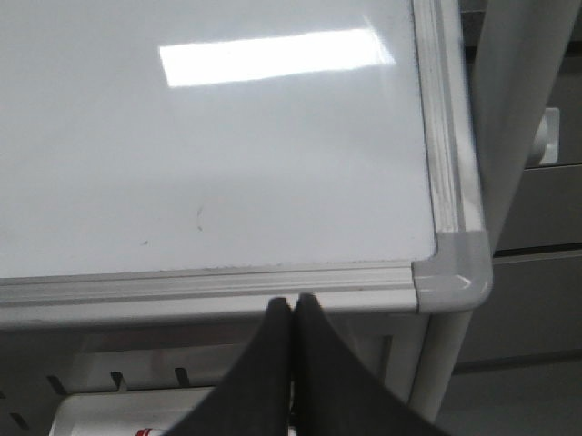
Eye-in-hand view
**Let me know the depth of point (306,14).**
approx. 20.5 centimeters

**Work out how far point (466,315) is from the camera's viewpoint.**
approx. 22.8 centimeters

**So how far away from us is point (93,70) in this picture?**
approx. 19.8 centimeters

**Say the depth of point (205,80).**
approx. 19.8 centimeters

